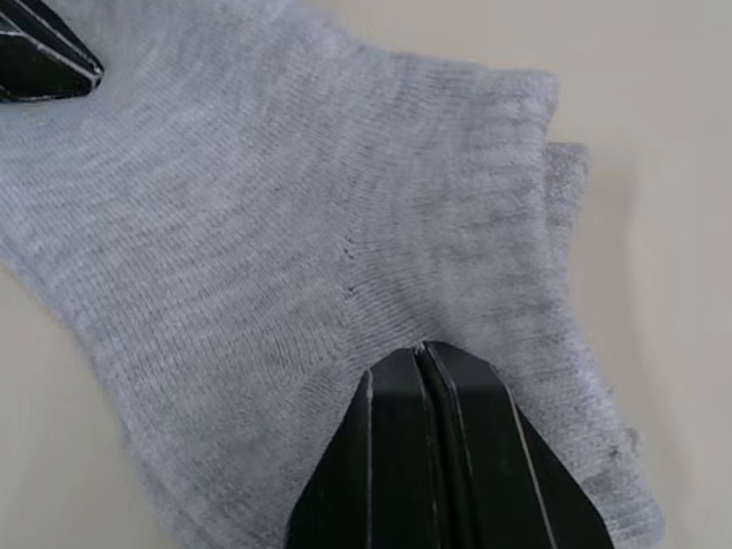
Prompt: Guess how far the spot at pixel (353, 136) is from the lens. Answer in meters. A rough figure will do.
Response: 0.11 m or so.

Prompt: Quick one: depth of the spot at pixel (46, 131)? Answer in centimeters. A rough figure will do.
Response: It's about 15 cm away.

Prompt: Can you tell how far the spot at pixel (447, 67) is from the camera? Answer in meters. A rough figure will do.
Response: About 0.11 m from the camera.

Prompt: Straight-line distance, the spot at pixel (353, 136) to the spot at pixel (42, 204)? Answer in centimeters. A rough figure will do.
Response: The distance is about 7 cm.

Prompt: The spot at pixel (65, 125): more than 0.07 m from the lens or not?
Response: yes

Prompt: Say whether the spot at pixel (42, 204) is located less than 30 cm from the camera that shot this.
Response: yes

